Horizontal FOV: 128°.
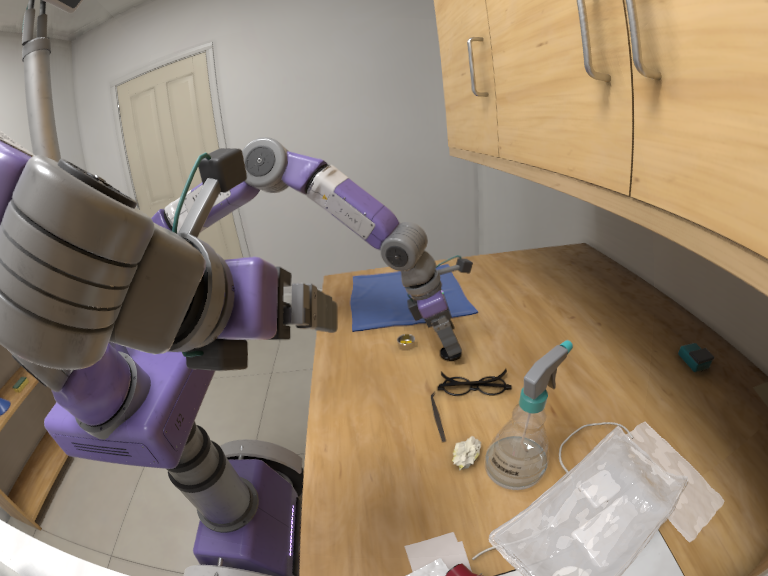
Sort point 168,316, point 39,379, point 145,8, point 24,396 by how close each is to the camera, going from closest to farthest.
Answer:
1. point 168,316
2. point 39,379
3. point 24,396
4. point 145,8

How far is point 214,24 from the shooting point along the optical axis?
5.408 ft

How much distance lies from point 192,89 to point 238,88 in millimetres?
355

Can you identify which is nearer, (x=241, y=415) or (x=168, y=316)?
(x=168, y=316)

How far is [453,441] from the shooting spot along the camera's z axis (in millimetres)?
518

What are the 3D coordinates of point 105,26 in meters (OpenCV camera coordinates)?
(-2.113, -1.984, 1.439)

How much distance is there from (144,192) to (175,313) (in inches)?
105.79

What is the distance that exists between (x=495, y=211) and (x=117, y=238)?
7.392 feet

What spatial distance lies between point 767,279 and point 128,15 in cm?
324.3

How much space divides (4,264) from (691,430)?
81.2 cm

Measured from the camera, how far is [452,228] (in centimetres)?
249.6

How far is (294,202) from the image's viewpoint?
2.291m

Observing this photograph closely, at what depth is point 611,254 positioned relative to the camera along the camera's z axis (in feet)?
3.500

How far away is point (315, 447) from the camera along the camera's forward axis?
0.533 meters

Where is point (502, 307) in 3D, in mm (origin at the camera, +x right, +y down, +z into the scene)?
(313, 51, 871)

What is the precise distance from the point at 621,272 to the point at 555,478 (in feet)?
2.765

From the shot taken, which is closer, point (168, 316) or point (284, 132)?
point (168, 316)

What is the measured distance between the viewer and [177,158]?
2.036 meters

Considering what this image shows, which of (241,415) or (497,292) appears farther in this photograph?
(241,415)

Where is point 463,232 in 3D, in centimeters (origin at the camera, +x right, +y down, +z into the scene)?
(59.8, -41.7, 251.8)

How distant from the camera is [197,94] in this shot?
185.9 cm

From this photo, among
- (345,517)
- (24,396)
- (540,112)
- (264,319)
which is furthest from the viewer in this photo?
(24,396)

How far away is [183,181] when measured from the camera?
2121mm
